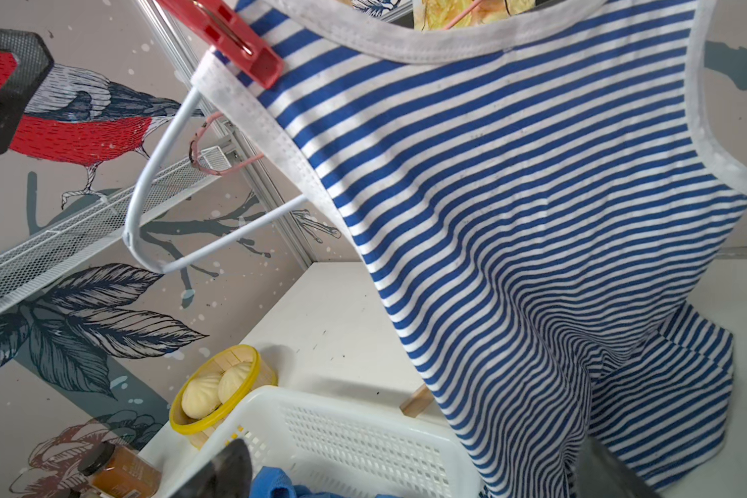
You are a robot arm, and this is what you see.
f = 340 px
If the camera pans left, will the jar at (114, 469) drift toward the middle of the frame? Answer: yes
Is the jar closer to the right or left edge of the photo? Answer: left
